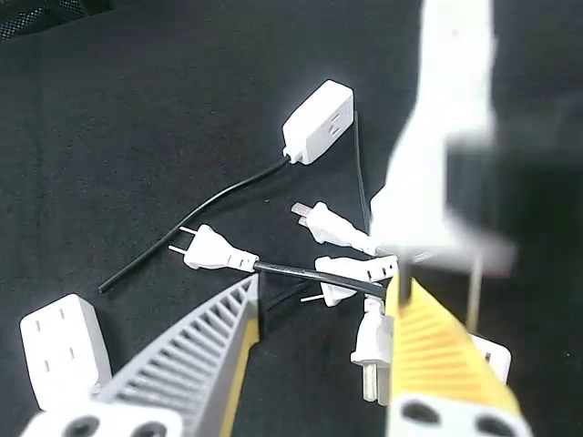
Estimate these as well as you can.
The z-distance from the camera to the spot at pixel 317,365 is 20 centimeters.
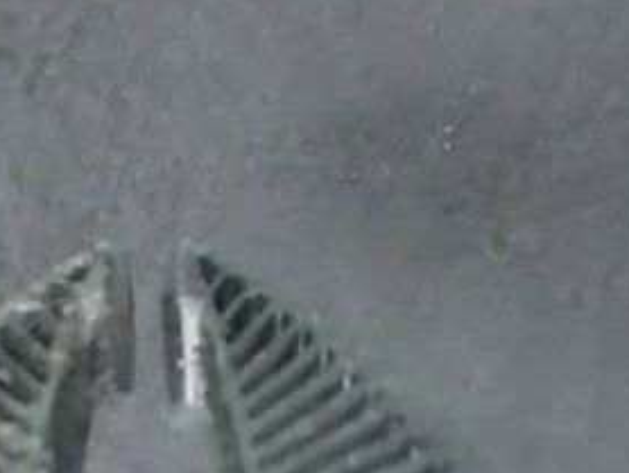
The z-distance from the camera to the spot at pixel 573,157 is 19 centimeters.
